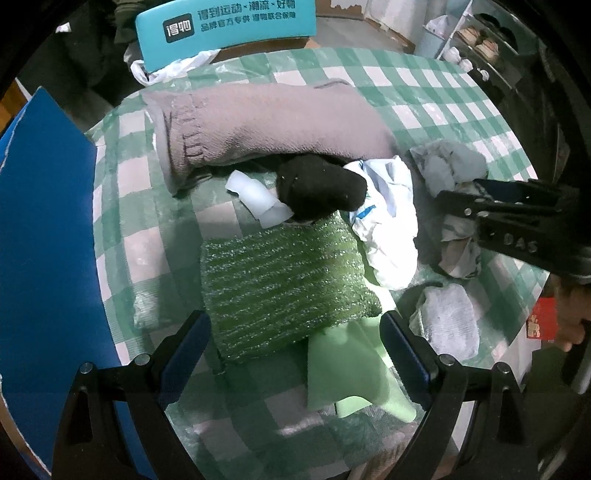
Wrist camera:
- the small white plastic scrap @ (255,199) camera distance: 15 cm.
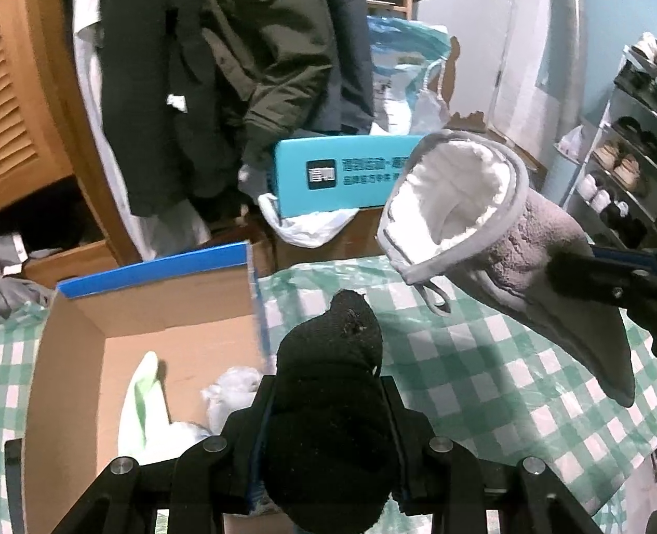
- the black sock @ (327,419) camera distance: 8 cm.
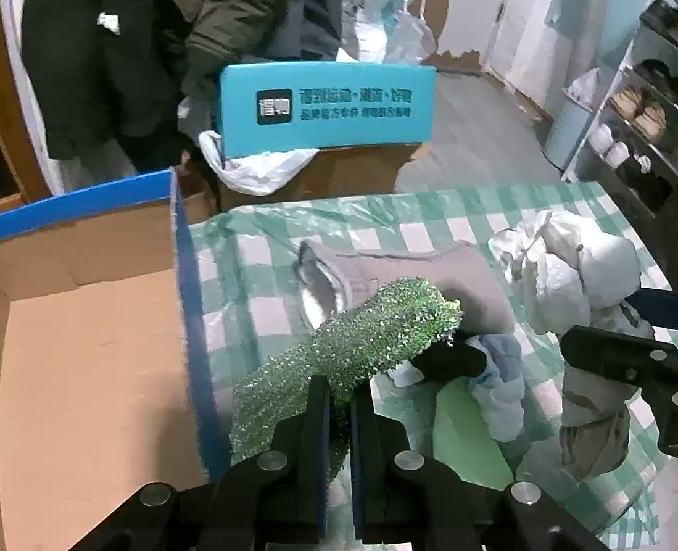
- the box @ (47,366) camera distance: 25 cm.
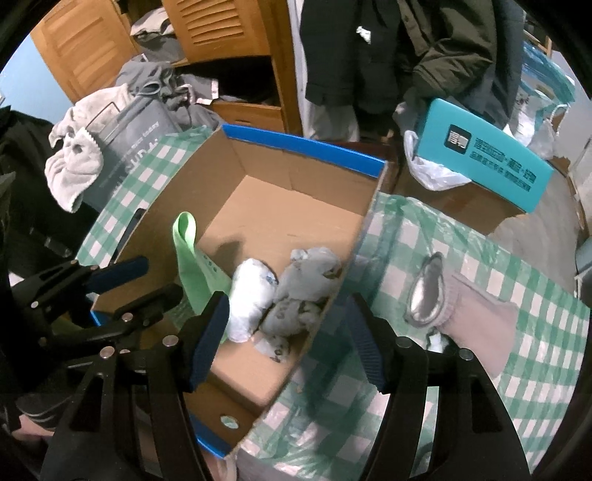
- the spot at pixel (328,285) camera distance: 23 cm.
